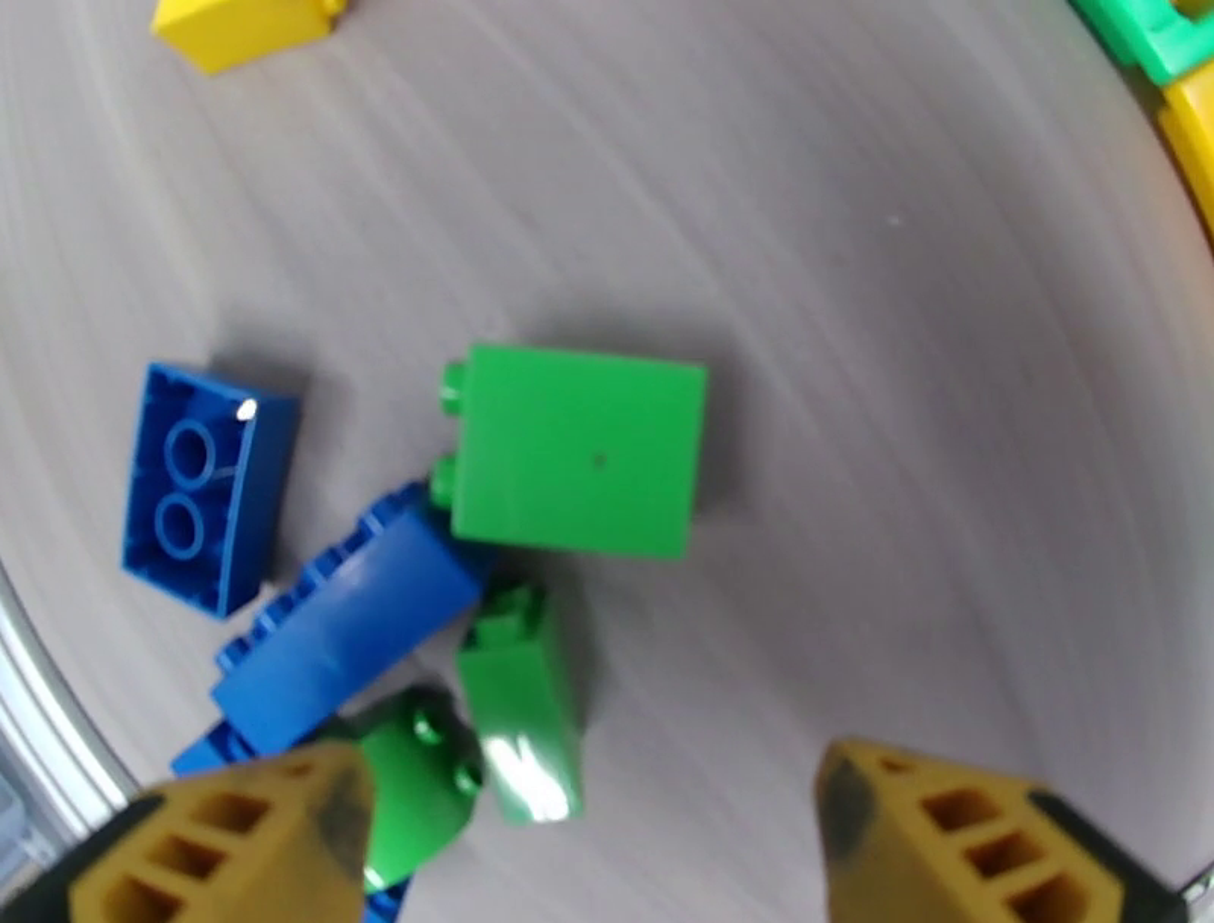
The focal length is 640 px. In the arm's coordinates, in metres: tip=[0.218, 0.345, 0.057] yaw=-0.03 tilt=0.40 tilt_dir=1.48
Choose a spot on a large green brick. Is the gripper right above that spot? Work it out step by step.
Large green brick: pixel (578, 451)
Going straight down, the gripper lands at: (607, 669)
Offset right in the picture ≈ -0.005 m
Offset up in the picture ≈ 0.050 m
Picture right, in the arm's axes = (cos(yaw), sin(yaw)) = (cos(-0.03), sin(-0.03)) = (1.000, -0.030)
Picture up, in the arm's axes = (-sin(yaw), cos(yaw)) = (0.030, 1.000)
Move = offset right × picture right + offset up × picture up = -0.005 × (1.000, -0.030) + 0.050 × (0.030, 1.000) = (-0.004, 0.050) m
Target = tip + move = (0.218, 0.345) + (-0.004, 0.050) = (0.214, 0.395) m
Distance to move = √((-0.004)² + 0.050²) = 0.050 m
Lined up (within 0.02 m)? 0.050 ≥ 0.02, so no
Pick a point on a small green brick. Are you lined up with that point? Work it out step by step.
Small green brick: pixel (521, 721)
Going straight down, the gripper lands at: (607, 669)
Offset right in the picture ≈ -0.016 m
Offset up in the picture ≈ 0.002 m
Picture right, in the arm's axes = (cos(yaw), sin(yaw)) = (cos(-0.03), sin(-0.03)) = (1.000, -0.030)
Picture up, in the arm's axes = (-sin(yaw), cos(yaw)) = (0.030, 1.000)
Move = offset right × picture right + offset up × picture up = -0.016 × (1.000, -0.030) + 0.002 × (0.030, 1.000) = (-0.016, 0.002) m
Target = tip + move = (0.218, 0.345) + (-0.016, 0.002) = (0.202, 0.347) m
Distance to move = √((-0.016)² + 0.002²) = 0.016 m
Lined up (within 0.02 m)? 0.016 < 0.02, so yes
